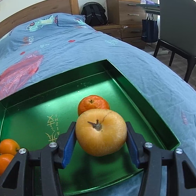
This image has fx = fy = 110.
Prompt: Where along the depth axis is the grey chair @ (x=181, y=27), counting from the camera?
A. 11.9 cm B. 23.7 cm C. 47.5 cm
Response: C

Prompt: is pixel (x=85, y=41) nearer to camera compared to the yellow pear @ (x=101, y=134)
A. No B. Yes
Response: A

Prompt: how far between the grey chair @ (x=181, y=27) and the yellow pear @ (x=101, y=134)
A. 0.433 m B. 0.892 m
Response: B

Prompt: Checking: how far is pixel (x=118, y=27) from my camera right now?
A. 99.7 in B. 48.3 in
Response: B

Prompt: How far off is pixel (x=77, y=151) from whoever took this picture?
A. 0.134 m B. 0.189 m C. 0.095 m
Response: A

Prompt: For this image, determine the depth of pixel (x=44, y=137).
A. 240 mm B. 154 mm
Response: B

